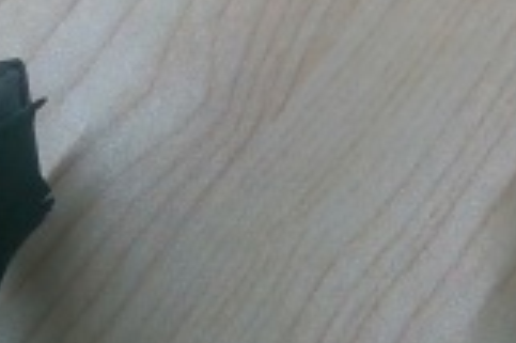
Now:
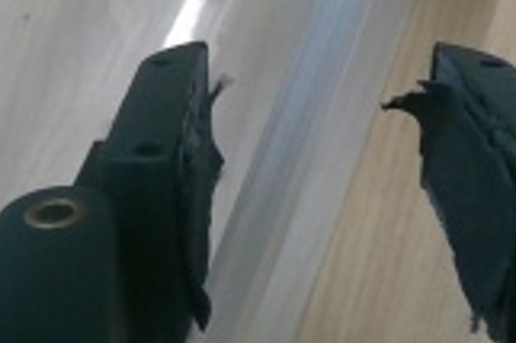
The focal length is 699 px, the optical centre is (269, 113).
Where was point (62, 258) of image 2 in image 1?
on the gripper
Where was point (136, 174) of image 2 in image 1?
on the gripper
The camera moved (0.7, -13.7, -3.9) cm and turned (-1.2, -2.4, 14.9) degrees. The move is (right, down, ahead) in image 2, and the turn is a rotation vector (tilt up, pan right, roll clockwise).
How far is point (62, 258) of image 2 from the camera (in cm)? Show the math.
In image 1: it moves with the camera, so can't triangulate
Depth ≈ 6.7 cm
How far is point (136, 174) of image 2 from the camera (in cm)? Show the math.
In image 1: it moves with the camera, so can't triangulate
Depth ≈ 7.7 cm
